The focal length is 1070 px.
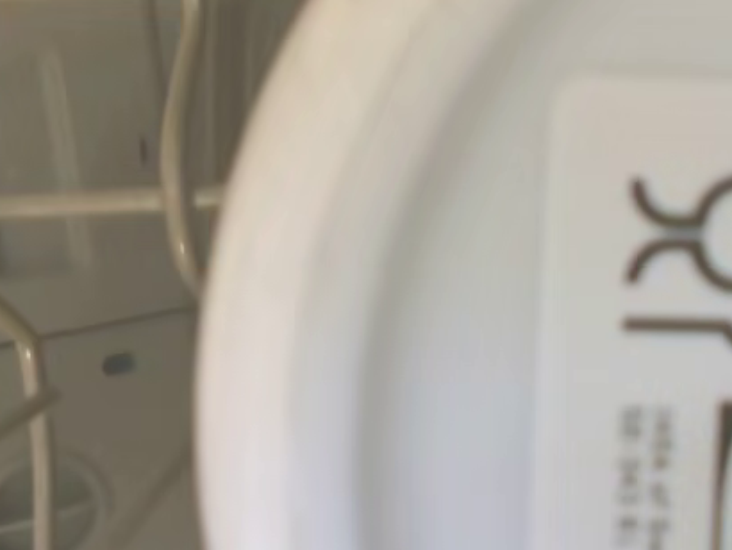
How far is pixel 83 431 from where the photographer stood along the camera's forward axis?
1.009 feet

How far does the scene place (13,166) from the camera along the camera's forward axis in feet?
0.96

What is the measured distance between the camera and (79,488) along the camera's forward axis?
0.31m

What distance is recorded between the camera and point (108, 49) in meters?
0.29

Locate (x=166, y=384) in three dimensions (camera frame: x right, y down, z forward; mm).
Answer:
(-57, 31, 311)

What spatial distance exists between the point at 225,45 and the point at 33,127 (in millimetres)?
57

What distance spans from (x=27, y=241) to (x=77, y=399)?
4.6 centimetres

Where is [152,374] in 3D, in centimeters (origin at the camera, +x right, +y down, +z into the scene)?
(-6.1, 2.8, 31.0)

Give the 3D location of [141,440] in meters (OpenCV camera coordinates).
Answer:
(-0.064, 0.047, 0.311)

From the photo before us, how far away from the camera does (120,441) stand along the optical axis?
31.0cm

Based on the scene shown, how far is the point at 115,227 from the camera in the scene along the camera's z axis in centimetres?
30.3

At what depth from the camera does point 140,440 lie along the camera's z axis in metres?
0.31

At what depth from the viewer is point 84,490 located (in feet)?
1.01

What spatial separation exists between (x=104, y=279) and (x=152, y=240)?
0.02 m

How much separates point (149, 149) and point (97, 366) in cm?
6.3

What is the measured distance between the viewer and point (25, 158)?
0.29 meters
